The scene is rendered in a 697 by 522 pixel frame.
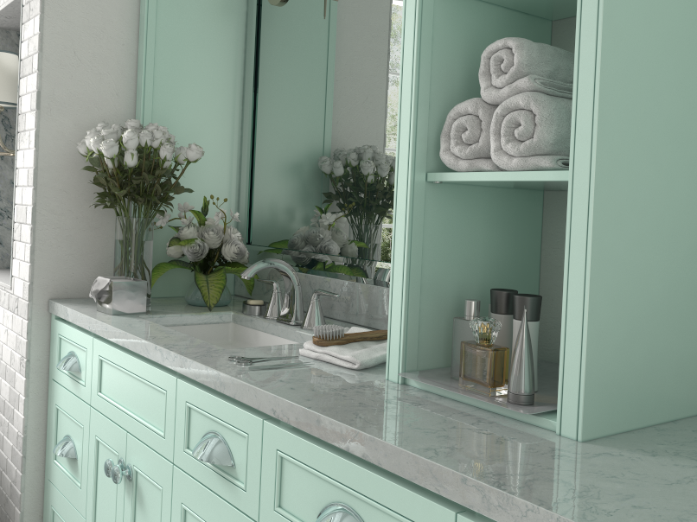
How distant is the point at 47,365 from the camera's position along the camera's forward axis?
271 centimetres

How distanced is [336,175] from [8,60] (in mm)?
1371

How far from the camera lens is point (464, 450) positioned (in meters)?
1.22

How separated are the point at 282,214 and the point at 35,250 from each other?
875 millimetres

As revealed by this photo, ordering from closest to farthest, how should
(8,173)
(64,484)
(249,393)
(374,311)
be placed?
(249,393) < (374,311) < (64,484) < (8,173)

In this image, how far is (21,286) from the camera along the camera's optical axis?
8.94ft

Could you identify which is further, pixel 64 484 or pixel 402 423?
pixel 64 484

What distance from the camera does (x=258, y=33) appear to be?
2.96 metres

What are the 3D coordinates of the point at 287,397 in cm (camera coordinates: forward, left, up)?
(149, 12, -26)

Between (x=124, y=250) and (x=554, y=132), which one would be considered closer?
(x=554, y=132)

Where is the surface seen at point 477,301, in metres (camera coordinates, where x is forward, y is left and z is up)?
(1.60, -0.27, -0.08)

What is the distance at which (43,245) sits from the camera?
2.67 m

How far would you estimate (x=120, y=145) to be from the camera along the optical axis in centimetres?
260

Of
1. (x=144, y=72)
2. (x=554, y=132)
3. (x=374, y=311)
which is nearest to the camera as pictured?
(x=554, y=132)

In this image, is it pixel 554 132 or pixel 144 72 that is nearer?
pixel 554 132

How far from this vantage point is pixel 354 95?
2.47 m

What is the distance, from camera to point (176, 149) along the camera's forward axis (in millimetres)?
2746

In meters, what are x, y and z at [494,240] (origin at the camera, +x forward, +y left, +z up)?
(1.79, -0.34, 0.05)

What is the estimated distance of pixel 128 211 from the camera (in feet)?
8.39

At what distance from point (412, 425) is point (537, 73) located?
0.71m

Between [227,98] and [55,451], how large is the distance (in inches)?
56.2

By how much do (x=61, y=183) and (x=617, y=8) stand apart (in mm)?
2045

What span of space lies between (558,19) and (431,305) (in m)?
0.77
